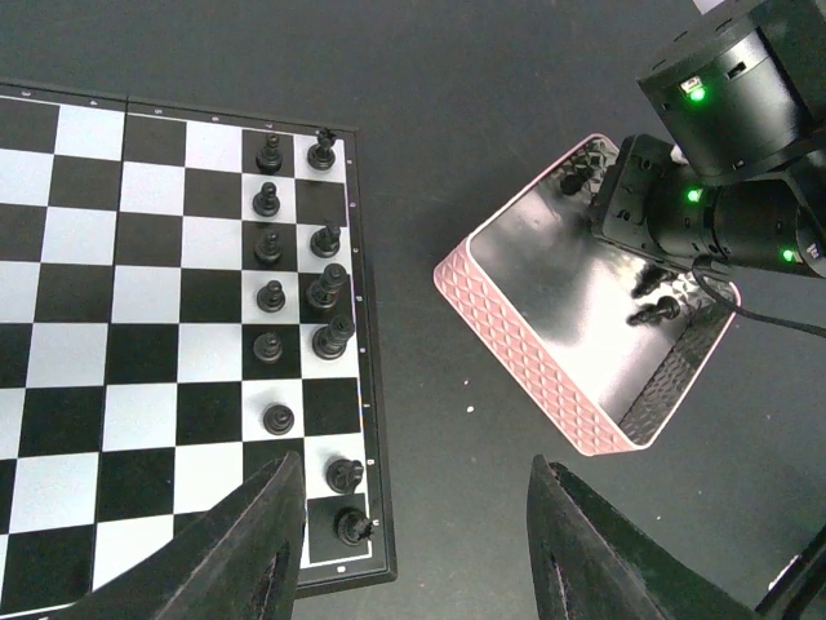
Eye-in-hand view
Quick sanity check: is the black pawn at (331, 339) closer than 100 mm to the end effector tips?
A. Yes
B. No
B.
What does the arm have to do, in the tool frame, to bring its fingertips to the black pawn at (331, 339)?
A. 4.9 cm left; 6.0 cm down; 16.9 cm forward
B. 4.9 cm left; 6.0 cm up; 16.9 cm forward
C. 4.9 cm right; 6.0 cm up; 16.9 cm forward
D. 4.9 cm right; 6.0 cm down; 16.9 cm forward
A.
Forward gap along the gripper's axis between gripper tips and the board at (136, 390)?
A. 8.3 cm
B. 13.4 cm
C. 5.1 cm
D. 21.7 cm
B.
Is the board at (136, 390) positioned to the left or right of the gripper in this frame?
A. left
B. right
A.
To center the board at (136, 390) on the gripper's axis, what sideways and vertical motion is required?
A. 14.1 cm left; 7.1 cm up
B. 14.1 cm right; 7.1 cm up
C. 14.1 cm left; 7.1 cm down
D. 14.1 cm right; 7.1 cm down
C.
